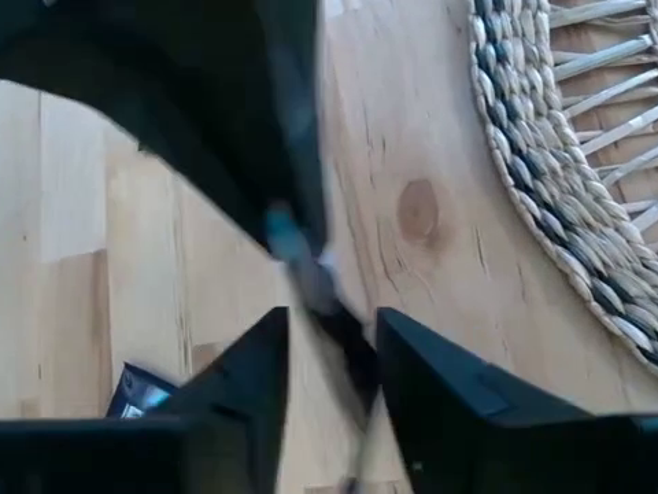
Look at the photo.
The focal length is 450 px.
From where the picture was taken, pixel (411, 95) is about 7.9 inches away.
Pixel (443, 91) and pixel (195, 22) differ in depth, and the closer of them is pixel (195, 22).
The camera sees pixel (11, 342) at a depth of 8.6 inches.
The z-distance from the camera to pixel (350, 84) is 8.2 inches.
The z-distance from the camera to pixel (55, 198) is 9.2 inches.
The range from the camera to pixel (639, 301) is 6.3 inches.
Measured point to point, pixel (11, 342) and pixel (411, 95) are 9.2 inches apart.
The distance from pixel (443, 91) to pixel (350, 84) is 1.7 inches.
